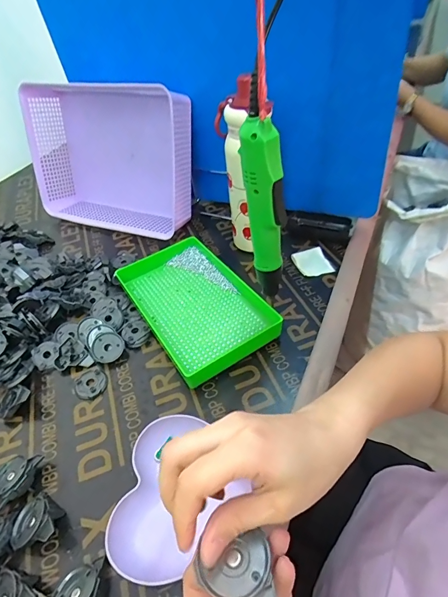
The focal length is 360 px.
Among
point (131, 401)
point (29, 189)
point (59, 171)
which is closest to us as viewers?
point (131, 401)

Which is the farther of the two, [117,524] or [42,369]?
[42,369]

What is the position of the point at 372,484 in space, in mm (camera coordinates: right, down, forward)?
(195, 244, 472)

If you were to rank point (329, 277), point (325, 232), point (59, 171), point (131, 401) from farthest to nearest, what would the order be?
point (59, 171), point (325, 232), point (329, 277), point (131, 401)

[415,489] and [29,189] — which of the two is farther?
[29,189]

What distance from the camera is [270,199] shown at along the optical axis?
0.358 metres

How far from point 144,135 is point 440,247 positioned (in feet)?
2.224

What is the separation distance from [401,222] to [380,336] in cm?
32.2

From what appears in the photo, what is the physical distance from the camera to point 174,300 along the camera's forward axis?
0.549 metres

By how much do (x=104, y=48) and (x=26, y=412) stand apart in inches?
23.12

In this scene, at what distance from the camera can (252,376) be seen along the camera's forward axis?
0.459 meters

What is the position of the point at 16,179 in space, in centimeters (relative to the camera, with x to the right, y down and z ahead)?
(-52.5, -30.1, 91.0)

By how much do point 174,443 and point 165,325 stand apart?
0.296 meters

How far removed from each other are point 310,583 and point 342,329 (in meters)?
0.324

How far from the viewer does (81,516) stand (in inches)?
14.33

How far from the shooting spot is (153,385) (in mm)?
464

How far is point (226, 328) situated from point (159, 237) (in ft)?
0.835

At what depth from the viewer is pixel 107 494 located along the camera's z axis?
1.234ft

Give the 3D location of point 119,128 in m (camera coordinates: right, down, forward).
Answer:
(-0.198, -0.322, 0.680)

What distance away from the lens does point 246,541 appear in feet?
0.729

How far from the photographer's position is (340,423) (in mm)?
258

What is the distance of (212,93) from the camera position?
0.546 metres

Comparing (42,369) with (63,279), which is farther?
(63,279)
